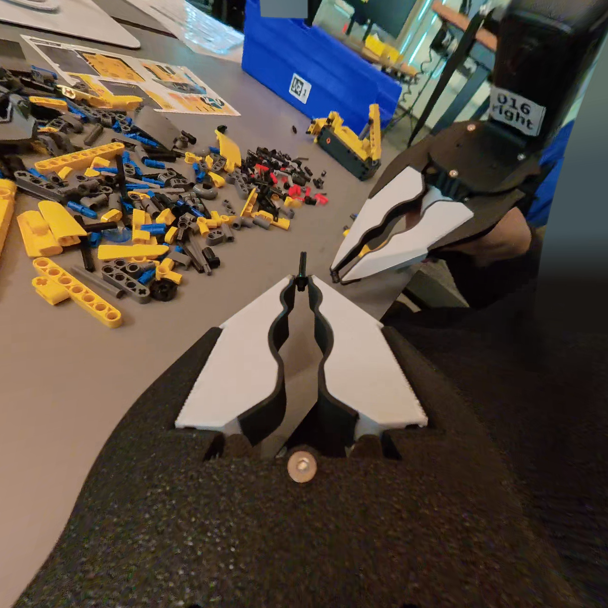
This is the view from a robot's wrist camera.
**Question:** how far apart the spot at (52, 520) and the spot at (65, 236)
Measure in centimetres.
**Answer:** around 14.0 centimetres

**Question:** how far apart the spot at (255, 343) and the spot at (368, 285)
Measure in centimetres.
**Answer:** around 19.7 centimetres

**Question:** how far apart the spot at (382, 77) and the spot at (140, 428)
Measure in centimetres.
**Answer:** around 76.0 centimetres

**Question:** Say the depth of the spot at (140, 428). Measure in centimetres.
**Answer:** around 6.2 centimetres

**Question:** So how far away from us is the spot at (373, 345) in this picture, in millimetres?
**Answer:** around 88 millimetres

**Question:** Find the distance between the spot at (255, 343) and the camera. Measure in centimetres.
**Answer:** around 8.8 centimetres

